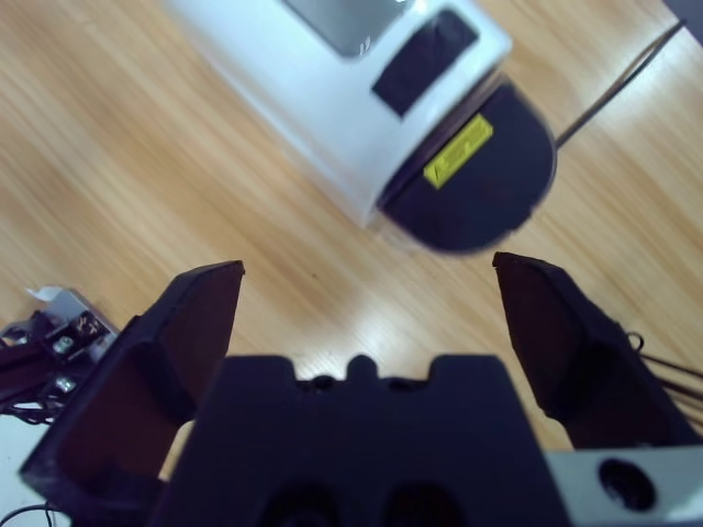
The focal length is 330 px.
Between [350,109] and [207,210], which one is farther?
[207,210]

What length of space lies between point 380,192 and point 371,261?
0.179m

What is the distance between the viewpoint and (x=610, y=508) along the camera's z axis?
41 millimetres

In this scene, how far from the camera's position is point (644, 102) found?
0.350 m

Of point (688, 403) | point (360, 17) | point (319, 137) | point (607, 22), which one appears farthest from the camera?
point (688, 403)

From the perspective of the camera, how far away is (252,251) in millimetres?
357

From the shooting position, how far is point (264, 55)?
0.155 meters

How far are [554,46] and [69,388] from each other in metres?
0.622

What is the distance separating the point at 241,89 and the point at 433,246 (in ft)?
0.555

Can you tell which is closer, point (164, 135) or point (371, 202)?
point (371, 202)

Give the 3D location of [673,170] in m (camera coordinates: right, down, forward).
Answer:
(0.351, -0.122, 0.355)

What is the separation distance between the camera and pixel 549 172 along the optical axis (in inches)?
7.43

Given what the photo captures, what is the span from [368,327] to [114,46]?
1.342 ft

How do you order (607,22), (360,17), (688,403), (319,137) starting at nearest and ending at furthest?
(360,17)
(319,137)
(607,22)
(688,403)

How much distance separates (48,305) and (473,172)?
446mm

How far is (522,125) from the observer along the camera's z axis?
0.612 feet

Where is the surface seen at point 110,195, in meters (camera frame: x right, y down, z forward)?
(-0.271, -0.090, 0.350)

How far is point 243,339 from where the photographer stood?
0.363 metres

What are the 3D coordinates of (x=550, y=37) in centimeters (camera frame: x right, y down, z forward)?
(20.5, -26.0, 34.5)

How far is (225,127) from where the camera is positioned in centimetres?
34.8

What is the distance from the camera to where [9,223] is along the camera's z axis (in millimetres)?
351

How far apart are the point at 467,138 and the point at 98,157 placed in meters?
0.383

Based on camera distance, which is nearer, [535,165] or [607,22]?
[535,165]
